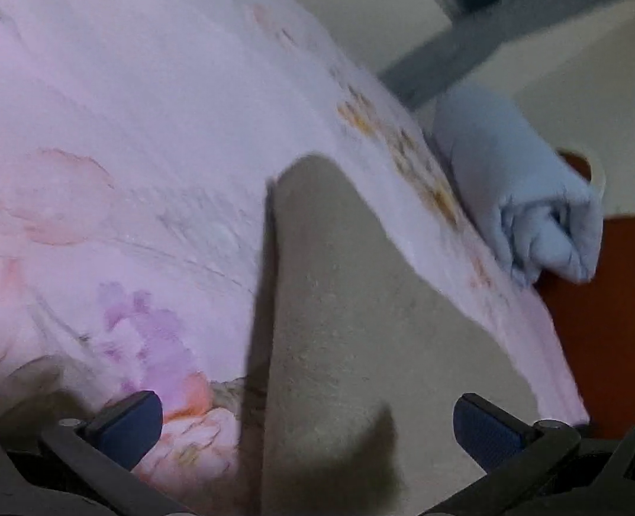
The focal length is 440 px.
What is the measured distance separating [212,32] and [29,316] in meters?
0.381

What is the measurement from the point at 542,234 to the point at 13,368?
1202 millimetres

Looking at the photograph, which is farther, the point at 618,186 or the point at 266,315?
the point at 618,186

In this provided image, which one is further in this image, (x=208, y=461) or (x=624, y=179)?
(x=624, y=179)

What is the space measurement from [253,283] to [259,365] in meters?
0.049

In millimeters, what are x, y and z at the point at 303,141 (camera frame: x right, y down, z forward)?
(-13, -115, 426)

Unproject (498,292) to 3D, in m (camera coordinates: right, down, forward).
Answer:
(0.372, 0.066, 0.858)

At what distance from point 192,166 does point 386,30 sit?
1.706 meters

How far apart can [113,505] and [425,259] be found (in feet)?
1.646

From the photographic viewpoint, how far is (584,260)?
1.103m

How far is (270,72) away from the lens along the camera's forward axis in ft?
1.560

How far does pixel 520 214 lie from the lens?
1030 mm

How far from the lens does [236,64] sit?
0.407 meters

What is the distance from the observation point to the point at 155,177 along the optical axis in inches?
8.54

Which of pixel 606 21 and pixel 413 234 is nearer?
pixel 413 234

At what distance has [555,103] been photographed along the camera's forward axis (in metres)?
1.711

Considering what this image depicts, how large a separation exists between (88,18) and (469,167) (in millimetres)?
1024

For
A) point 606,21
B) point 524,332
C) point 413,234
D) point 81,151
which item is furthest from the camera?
point 606,21

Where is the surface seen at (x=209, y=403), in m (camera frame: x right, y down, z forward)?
(-0.043, 0.057, 0.166)

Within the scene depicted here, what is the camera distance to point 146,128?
0.234 m

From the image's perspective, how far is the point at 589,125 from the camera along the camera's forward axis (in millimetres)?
1536

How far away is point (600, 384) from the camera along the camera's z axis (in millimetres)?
1053

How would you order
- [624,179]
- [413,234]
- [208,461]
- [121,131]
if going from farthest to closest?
1. [624,179]
2. [413,234]
3. [121,131]
4. [208,461]
